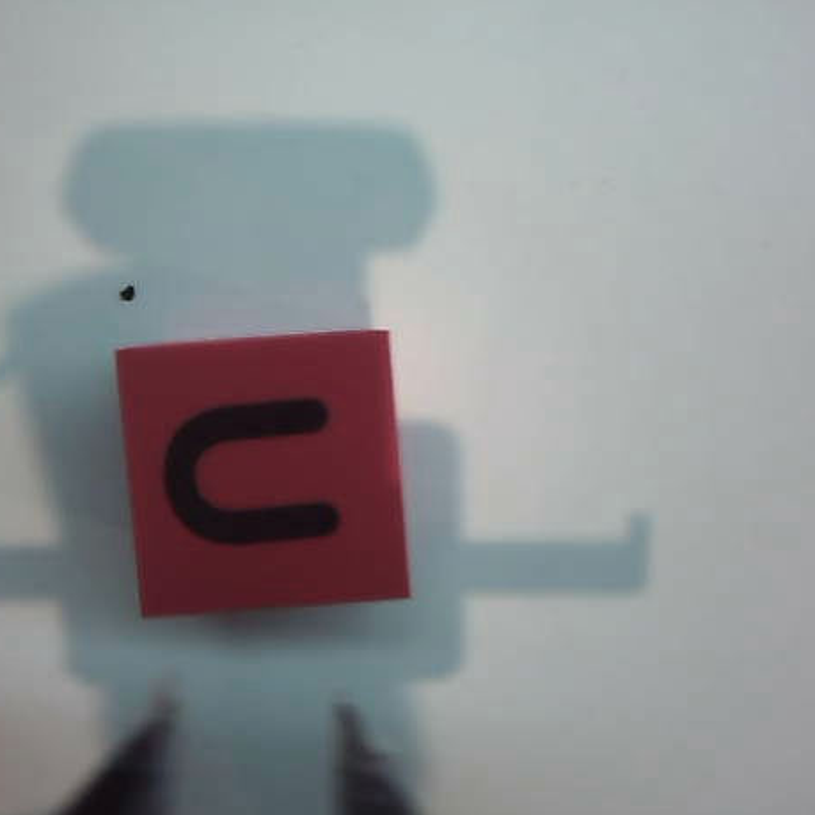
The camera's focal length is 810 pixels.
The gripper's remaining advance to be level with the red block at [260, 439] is 6 cm.
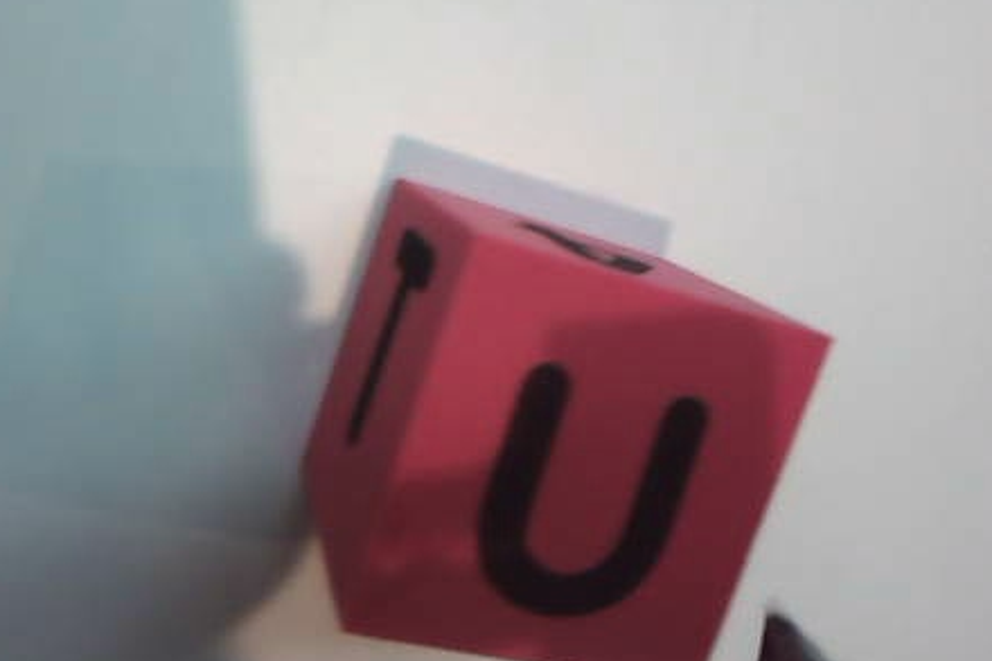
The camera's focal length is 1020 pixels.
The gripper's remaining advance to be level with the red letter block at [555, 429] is 3 cm.
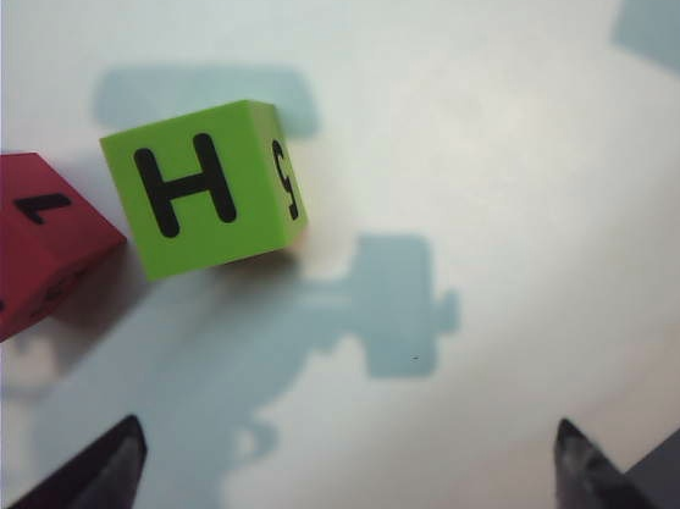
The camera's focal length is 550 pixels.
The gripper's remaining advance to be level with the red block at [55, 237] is 10 cm.
